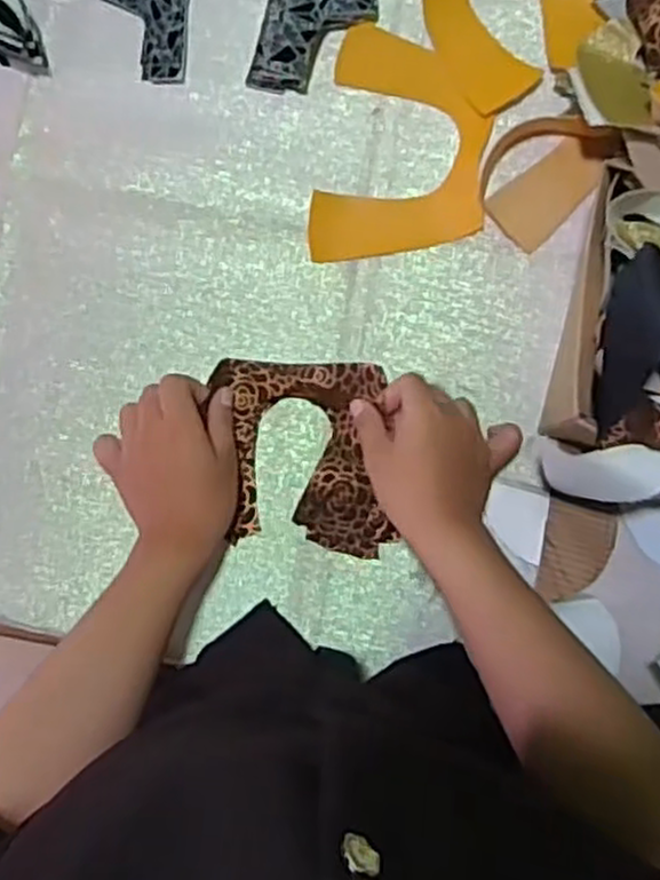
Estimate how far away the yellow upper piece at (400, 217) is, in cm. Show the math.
Endpoints: (369, 23), (369, 259)
True size ≈ 16.8 cm
Size in the image = 259 - 23 = 236 px
Focal length ≈ 860 px
Depth = focal length * true size / size in the image = 860 * 16.8 / 236 = 61.2 cm
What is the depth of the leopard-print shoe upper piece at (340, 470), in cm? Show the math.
Endpoints: (348, 362), (350, 556)
True size ≈ 13.6 cm
Size in the image = sqrt((350 - 348)^2 + (556 - 362)^2) = 194 px
Depth = focal length * true size / size in the image = 860 * 13.6 / 194 = 60.3 cm
